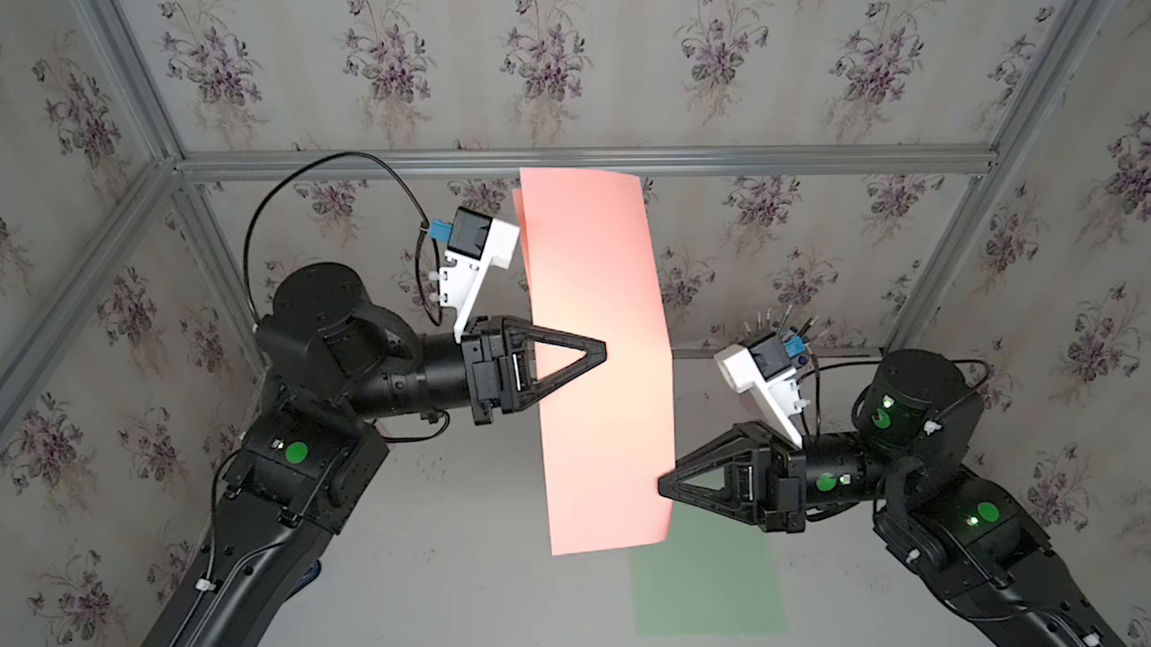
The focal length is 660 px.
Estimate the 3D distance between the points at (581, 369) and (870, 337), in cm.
97.2
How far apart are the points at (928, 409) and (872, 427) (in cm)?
4.5
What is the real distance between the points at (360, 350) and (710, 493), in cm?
29.5
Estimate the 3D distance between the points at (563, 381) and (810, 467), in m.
0.190
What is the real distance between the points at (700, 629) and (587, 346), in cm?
56.5
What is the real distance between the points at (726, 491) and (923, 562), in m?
0.150
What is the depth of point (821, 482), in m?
0.503
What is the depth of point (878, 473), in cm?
50.5
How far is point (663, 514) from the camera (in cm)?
53.2
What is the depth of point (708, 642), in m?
0.891
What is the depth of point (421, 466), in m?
1.070
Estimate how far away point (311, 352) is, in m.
0.396
